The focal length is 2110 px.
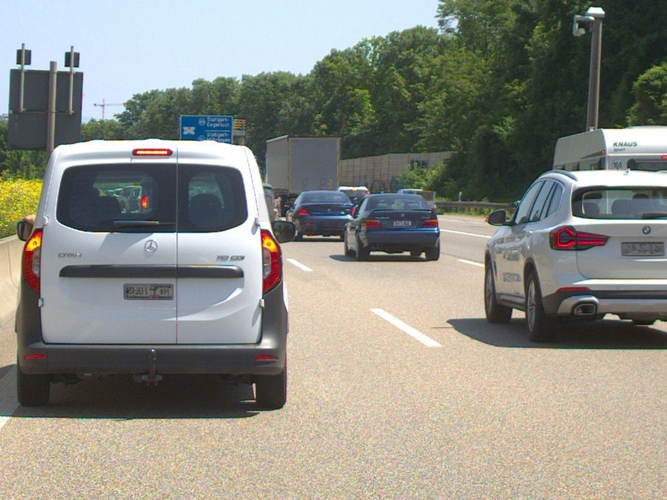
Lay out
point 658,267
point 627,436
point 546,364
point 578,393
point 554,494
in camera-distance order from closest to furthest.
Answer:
point 554,494
point 627,436
point 578,393
point 546,364
point 658,267

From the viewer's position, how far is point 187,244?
13119 mm

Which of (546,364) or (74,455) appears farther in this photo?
(546,364)

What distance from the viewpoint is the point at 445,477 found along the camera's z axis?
1105cm

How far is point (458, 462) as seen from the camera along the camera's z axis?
11615mm

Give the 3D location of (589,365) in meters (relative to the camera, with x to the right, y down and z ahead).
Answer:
(2.17, 0.97, 18.11)

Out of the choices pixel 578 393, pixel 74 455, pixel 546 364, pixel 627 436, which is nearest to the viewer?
pixel 74 455

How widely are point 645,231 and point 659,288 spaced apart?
0.54m

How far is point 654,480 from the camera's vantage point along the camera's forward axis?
11.0m

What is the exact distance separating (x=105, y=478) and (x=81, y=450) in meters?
1.15

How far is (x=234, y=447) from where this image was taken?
39.8ft

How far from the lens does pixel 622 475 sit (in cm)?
1127

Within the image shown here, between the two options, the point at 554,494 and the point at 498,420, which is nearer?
the point at 554,494

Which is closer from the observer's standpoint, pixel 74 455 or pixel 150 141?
pixel 74 455

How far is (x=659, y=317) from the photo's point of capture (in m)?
19.6

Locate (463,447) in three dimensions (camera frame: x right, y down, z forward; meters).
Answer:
(0.76, 1.14, 12.36)

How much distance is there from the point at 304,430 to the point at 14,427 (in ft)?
5.86

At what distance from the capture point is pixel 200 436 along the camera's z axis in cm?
1263

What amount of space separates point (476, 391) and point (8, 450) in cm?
474

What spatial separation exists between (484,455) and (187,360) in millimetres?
2107

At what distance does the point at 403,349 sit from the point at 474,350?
64 cm

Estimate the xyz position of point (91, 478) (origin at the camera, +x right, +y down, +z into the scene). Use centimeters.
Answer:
(-124, 116, 1078)

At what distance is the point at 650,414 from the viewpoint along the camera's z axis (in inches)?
559
